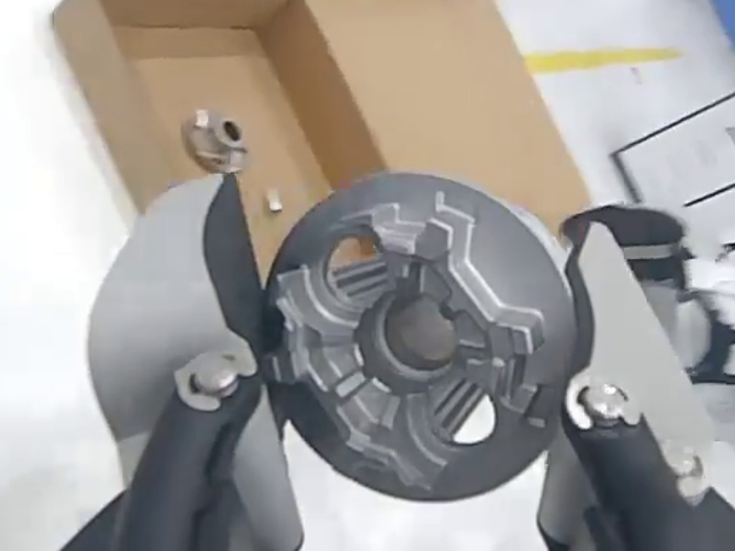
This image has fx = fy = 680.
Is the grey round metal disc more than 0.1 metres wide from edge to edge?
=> no
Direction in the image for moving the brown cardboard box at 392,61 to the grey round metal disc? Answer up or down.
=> down
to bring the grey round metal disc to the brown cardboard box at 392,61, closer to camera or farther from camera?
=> farther
